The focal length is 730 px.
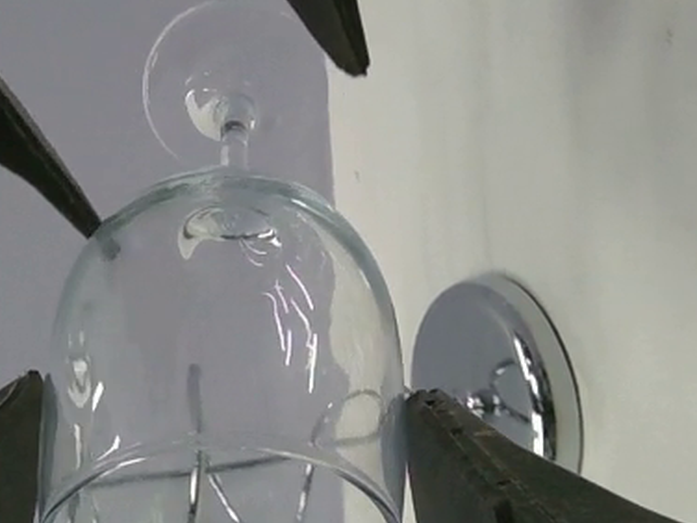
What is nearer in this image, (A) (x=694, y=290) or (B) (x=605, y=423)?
(A) (x=694, y=290)

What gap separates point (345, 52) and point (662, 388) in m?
0.20

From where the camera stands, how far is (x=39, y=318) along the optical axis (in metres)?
0.57

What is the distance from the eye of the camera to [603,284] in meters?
0.34

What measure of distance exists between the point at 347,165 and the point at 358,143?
0.03 meters

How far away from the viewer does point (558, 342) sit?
367mm

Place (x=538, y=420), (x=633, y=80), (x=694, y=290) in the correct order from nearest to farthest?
(x=694, y=290) < (x=633, y=80) < (x=538, y=420)

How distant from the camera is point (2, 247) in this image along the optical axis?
559 mm

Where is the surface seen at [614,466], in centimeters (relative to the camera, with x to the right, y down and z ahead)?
(12.0, 9.4, 33.7)

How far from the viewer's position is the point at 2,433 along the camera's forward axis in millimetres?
109

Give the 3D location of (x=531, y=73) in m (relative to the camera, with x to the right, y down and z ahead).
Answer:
(0.091, -0.094, 0.383)

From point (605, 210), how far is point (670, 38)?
0.244ft

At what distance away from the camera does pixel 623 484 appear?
0.33m

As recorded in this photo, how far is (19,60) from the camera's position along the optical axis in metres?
0.57

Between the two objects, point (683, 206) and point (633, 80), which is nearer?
point (683, 206)

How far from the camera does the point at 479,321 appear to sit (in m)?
0.40

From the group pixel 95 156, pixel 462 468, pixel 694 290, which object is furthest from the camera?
pixel 95 156

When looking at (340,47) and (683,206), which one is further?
(683,206)

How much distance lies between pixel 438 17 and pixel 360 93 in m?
0.13

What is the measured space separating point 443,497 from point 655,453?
23.2 cm

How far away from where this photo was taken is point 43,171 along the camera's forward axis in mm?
179

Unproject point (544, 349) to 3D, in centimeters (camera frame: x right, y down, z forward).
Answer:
(9.5, 4.4, 36.6)

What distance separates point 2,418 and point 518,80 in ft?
1.10
